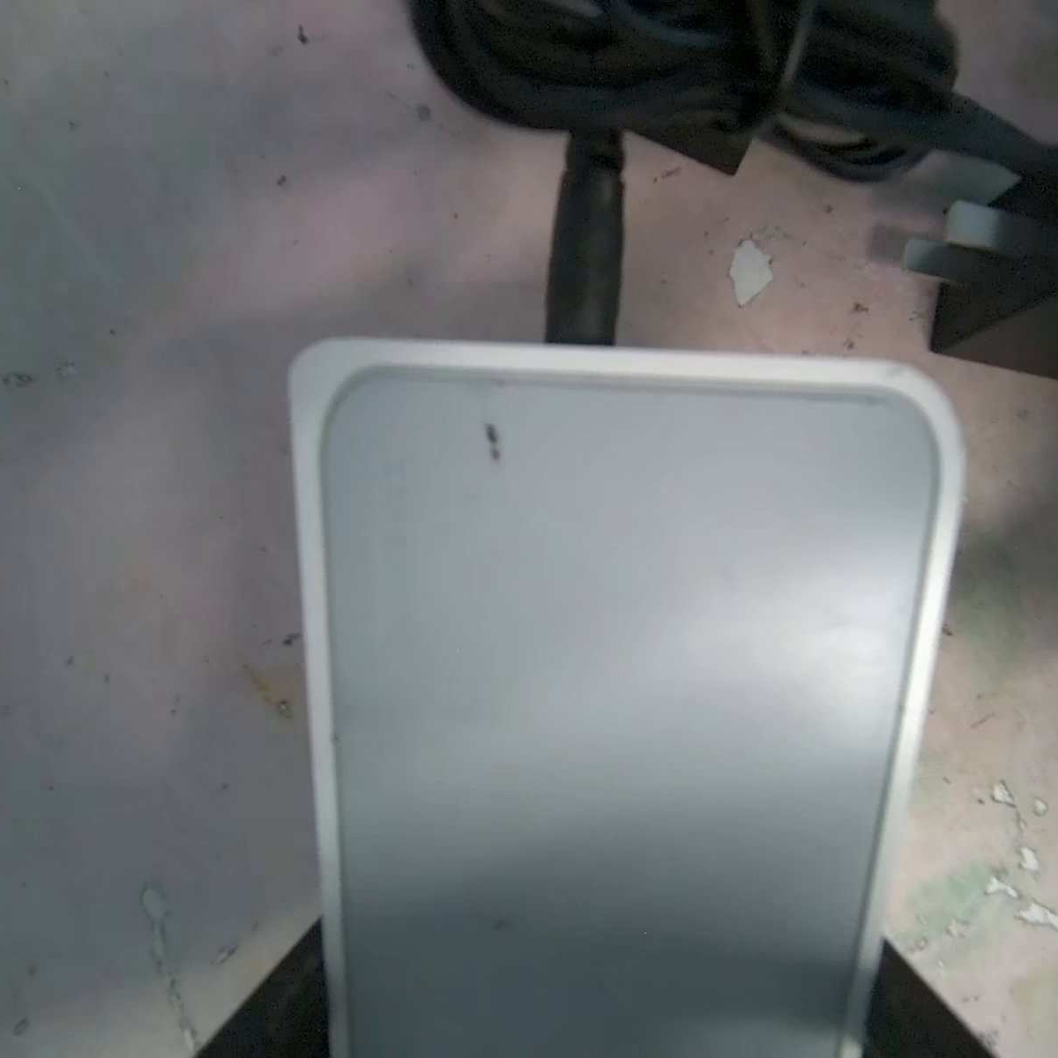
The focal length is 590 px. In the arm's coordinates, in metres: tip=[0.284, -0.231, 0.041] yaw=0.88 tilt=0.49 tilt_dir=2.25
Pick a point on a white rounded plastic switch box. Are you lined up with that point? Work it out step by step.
White rounded plastic switch box: at (624, 556)
Where the gripper would land: (575, 923)
Error right in the image ≈ 0.002 m
Error up in the image ≈ 0.052 m
Image right, in the arm's axes = (cos(yaw), sin(yaw)) = (cos(0.88), sin(0.88)) = (0.637, 0.771)
Image up, in the arm's axes = (-sin(yaw), cos(yaw)) = (-0.771, 0.637)
Move = error right · image right + error up · image up = 0.002 · (0.637, 0.771) + 0.052 · (-0.771, 0.637) = (-0.039, 0.035) m
New position = tip + move = (0.284, -0.231) + (-0.039, 0.035) = (0.245, -0.196) m
Length of the move = √((-0.039)² + 0.035²) = 0.052 m
Lined up (within 0.02 m)? 0.052 ≥ 0.02, so no
